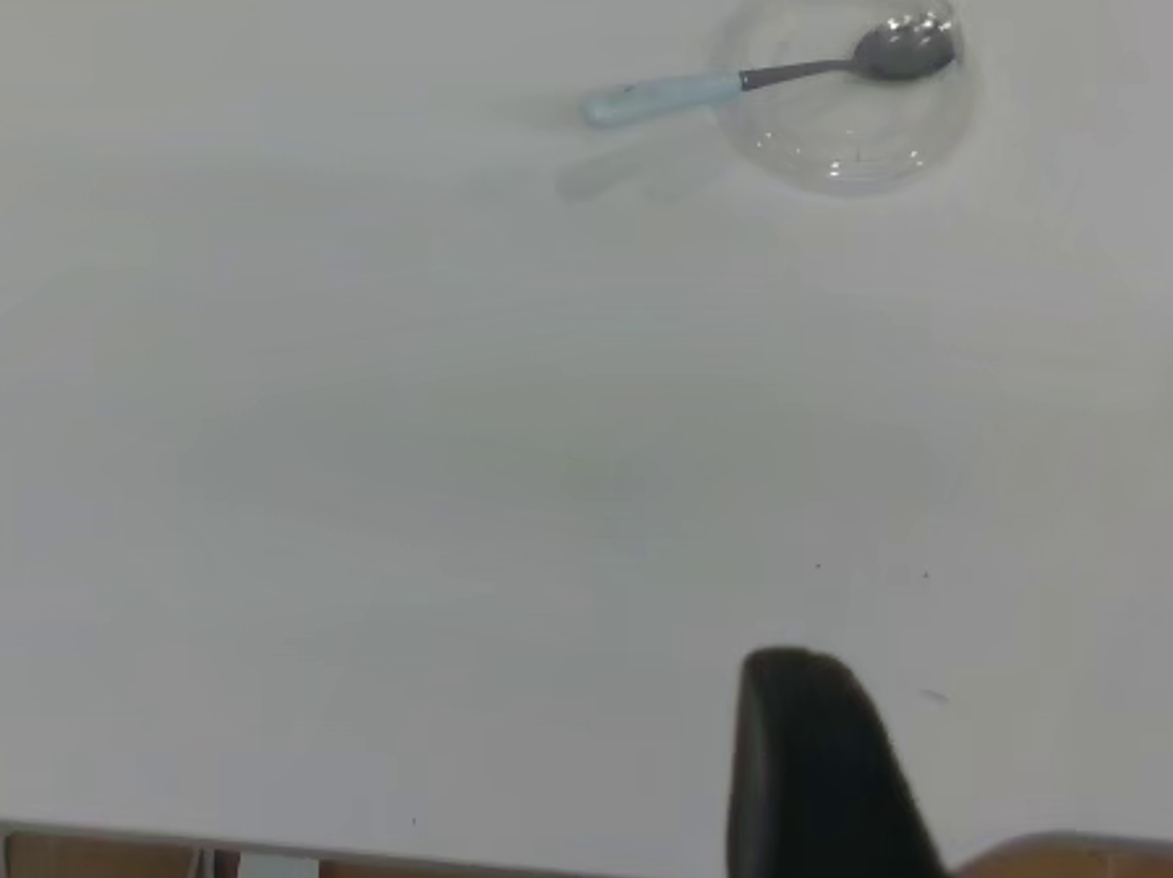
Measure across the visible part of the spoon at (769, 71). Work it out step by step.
Physical size ≈ 12.9 cm
Opposite edges: (583, 103), (954, 41)
Size in the image = √((954 − 583)² + (103 − 41)²) = 376 px
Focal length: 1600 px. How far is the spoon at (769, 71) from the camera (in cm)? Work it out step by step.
Depth = focal length × physical size ÷ size in the image = 1600 × 12.9 ÷ 376 = 54.9 cm
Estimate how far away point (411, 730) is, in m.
0.465
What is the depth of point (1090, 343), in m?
0.511
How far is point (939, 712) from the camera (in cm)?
46.2
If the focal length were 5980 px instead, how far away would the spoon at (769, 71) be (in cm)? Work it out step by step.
Depth = focal length × physical size ÷ size in the image = 5980 × 12.9 ÷ 376 = 205.2 cm
